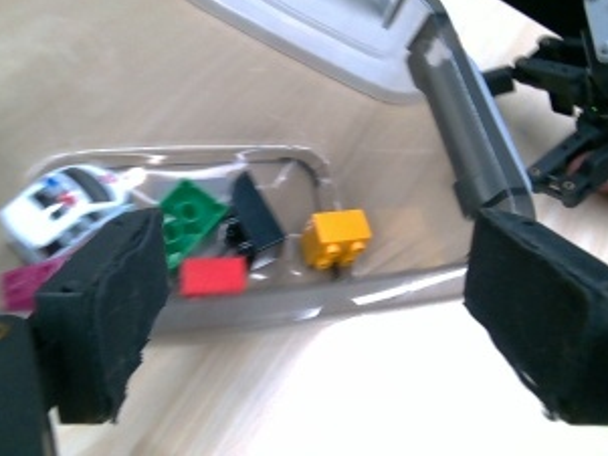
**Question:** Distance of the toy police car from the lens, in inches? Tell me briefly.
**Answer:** Somewhere near 8.7 inches.

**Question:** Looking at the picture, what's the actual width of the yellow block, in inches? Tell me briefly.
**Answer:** I'd say 1.6 inches.

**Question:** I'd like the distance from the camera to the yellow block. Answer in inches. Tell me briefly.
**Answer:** That's 9.9 inches.

